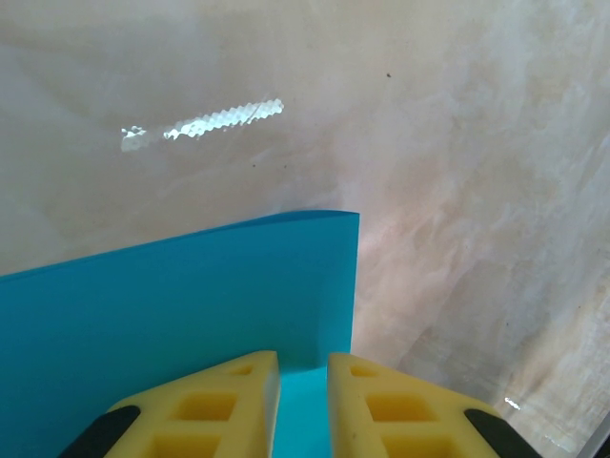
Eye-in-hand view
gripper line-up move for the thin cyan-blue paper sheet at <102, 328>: Left by 36 millimeters and up by 27 millimeters.
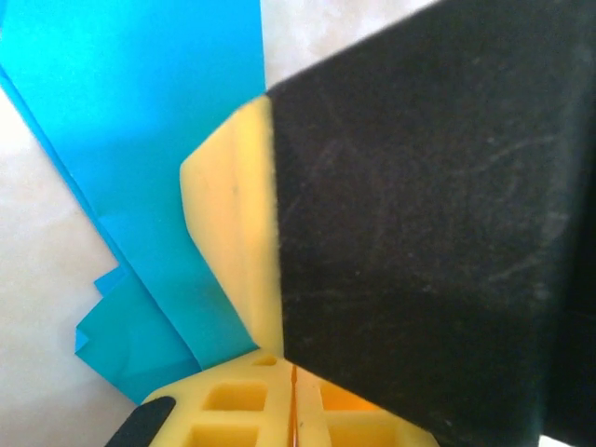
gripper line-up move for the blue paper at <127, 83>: Left by 35 millimeters and up by 66 millimeters.
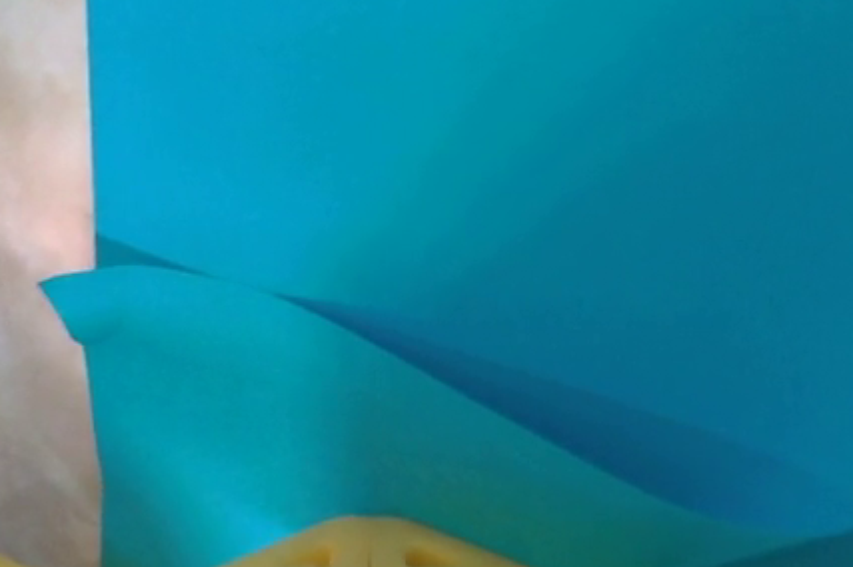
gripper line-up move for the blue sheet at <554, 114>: Right by 15 millimeters and up by 54 millimeters.
